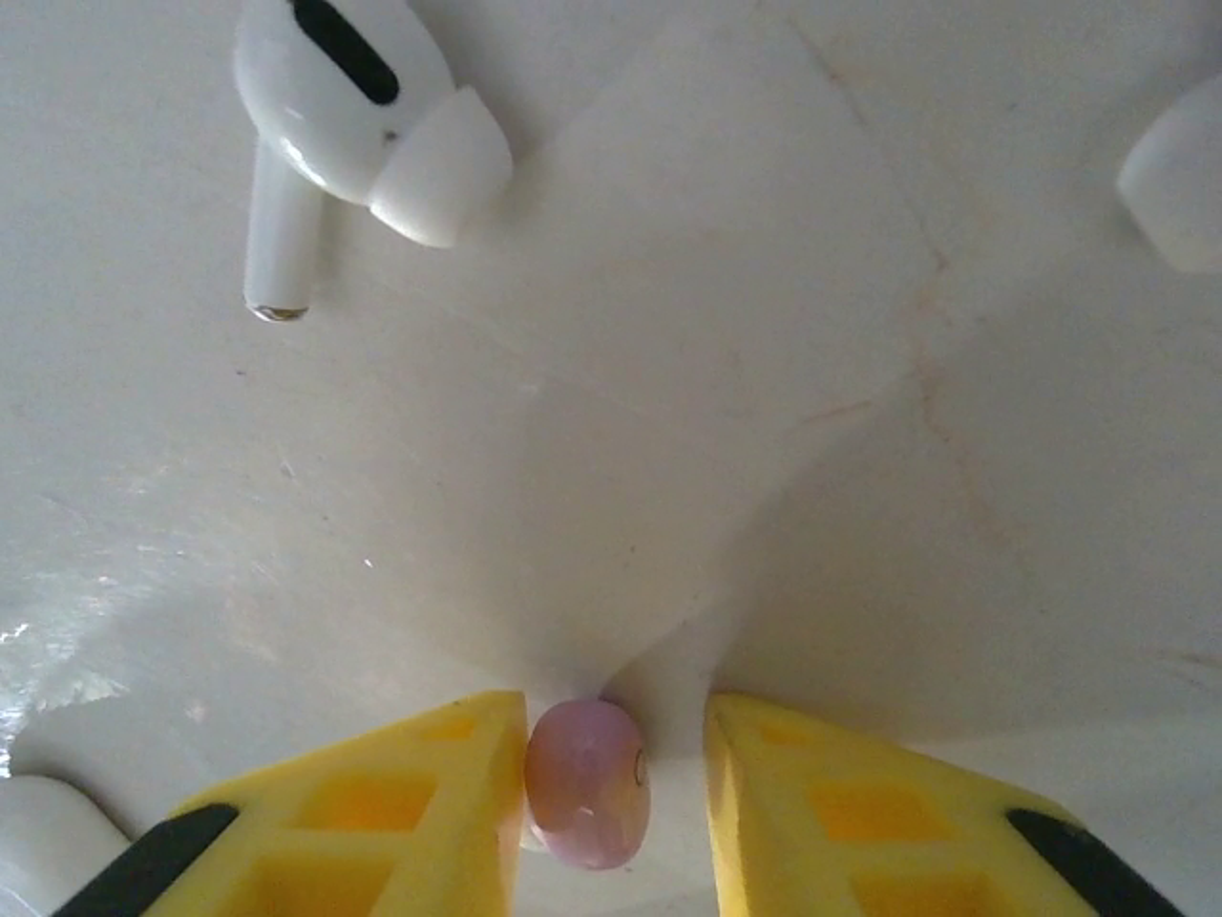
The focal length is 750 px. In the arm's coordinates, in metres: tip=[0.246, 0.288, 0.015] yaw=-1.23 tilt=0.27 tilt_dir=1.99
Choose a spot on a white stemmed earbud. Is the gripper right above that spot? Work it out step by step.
White stemmed earbud: pixel (363, 119)
Going straight down, the gripper lands at: (618, 726)
Offset right in the picture ≈ -0.017 m
Offset up in the picture ≈ 0.070 m
Picture right, in the arm's axes = (cos(yaw), sin(yaw)) = (cos(-1.23), sin(-1.23)) = (0.334, -0.942)
Picture up, in the arm's axes = (-sin(yaw), cos(yaw)) = (0.942, 0.334)
Move = offset right × picture right + offset up × picture up = -0.017 × (0.334, -0.942) + 0.070 × (0.942, 0.334) = (0.060, 0.039) m
New position = tip + move = (0.246, 0.288) + (0.060, 0.039) = (0.306, 0.327) m
Distance to move = √(0.060² + 0.039²) = 0.072 m
Lined up (within 0.02 m)? 0.072 ≥ 0.02, so no
